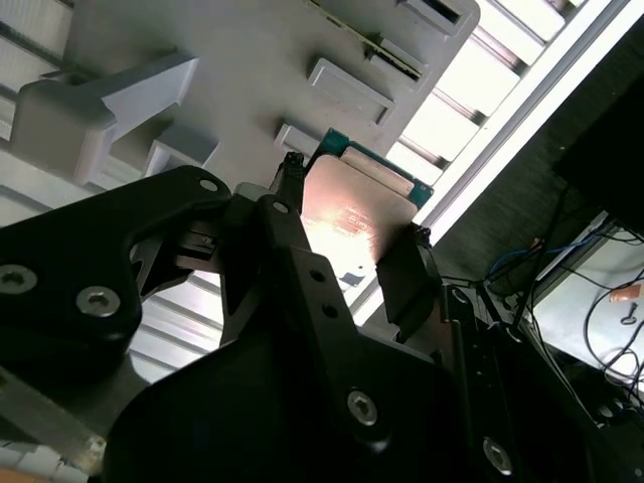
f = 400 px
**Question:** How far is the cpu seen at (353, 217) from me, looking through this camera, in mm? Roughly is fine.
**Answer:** 149 mm

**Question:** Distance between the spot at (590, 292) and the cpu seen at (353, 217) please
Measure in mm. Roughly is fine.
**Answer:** 1387 mm

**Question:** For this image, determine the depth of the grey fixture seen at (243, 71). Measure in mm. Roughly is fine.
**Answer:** 259 mm

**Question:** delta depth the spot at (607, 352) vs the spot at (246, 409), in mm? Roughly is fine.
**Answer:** 1325 mm

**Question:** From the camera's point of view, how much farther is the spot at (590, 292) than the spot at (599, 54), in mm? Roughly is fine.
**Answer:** 984 mm

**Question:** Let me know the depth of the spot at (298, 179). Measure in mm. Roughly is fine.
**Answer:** 132 mm

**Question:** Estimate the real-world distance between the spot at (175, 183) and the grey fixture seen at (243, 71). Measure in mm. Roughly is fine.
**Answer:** 186 mm

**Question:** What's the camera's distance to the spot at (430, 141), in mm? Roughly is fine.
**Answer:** 289 mm

